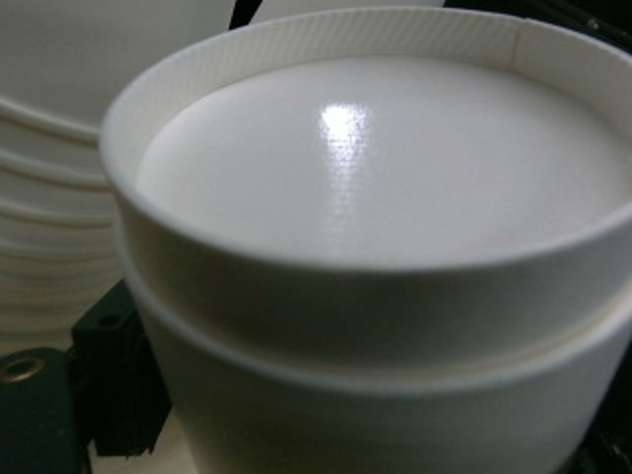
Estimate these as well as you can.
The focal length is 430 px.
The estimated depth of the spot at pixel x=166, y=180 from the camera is 0.076 m.
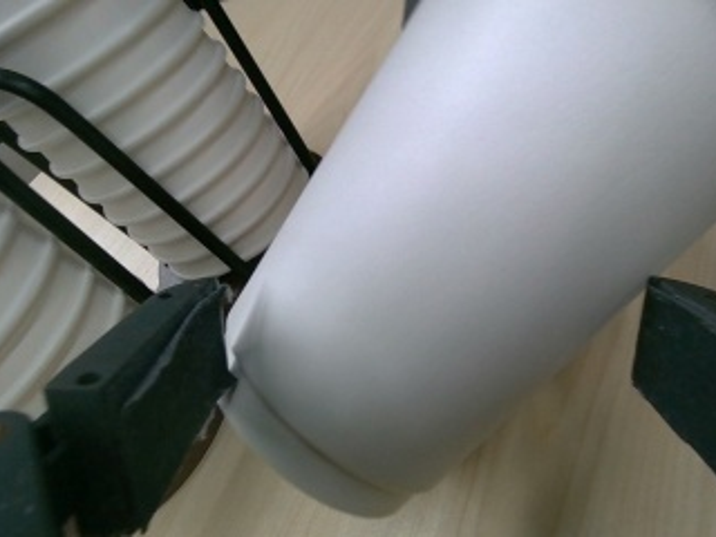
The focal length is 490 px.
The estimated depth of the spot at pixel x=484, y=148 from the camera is 0.087 m.
